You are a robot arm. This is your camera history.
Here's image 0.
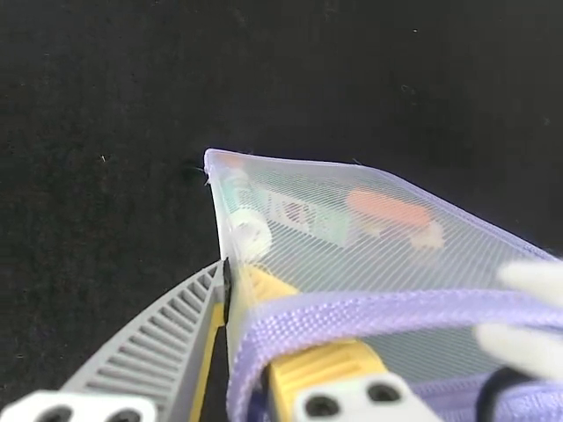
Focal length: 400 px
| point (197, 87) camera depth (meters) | 0.254 |
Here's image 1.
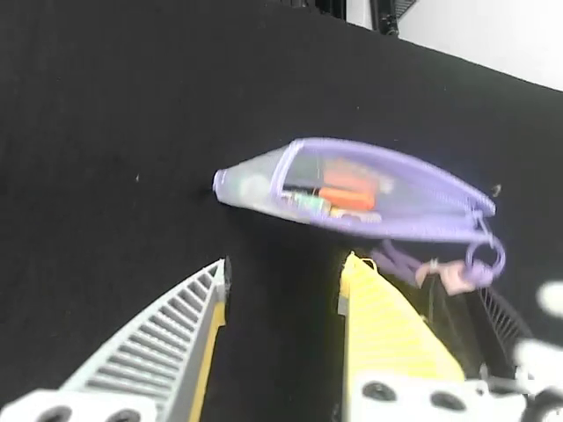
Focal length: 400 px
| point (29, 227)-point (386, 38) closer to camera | point (29, 227) |
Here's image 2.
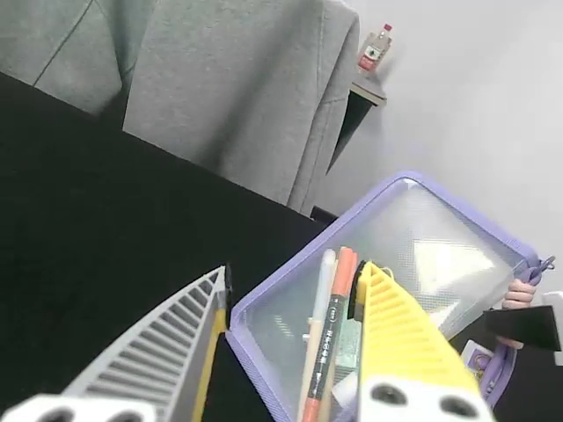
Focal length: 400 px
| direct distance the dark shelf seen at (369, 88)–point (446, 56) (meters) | 0.296 |
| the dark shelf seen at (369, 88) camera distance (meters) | 1.608 |
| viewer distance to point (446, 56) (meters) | 1.445 |
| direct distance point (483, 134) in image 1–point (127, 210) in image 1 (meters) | 0.409 |
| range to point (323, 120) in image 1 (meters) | 0.419 |
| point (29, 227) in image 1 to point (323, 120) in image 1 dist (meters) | 0.286 |
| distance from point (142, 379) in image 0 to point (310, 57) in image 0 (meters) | 0.232 |
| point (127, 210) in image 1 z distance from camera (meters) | 0.338 |
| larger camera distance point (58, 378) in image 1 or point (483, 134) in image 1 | point (483, 134) in image 1 |
